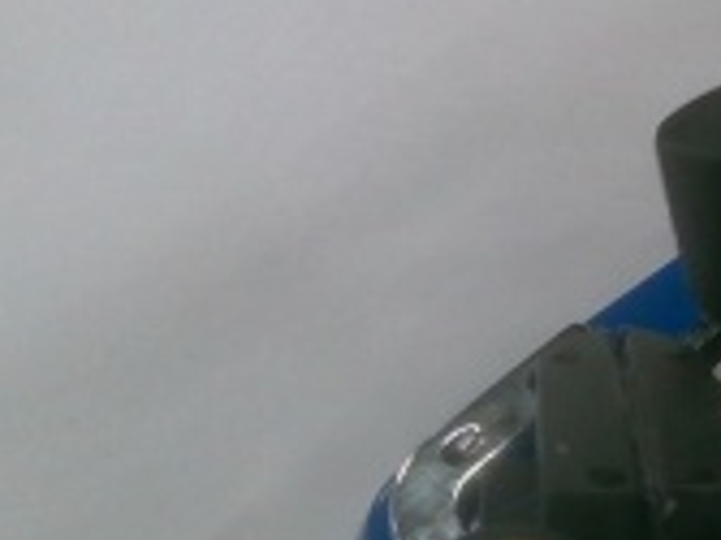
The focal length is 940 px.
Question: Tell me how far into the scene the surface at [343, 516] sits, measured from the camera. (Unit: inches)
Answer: It's roughly 5.4 in from the lens.

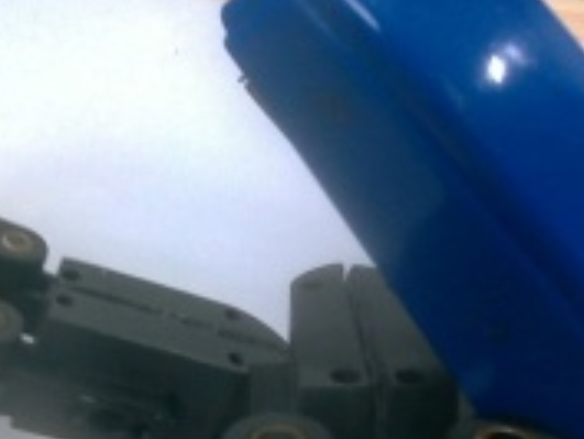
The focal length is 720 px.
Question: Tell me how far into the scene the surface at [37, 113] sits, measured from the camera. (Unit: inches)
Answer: It's roughly 12.1 in from the lens.

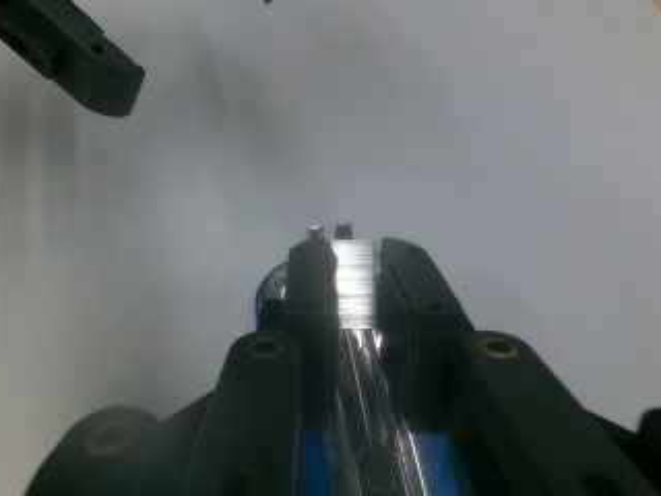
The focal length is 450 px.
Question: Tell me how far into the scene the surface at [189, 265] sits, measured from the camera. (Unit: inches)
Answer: It's roughly 7.1 in from the lens.

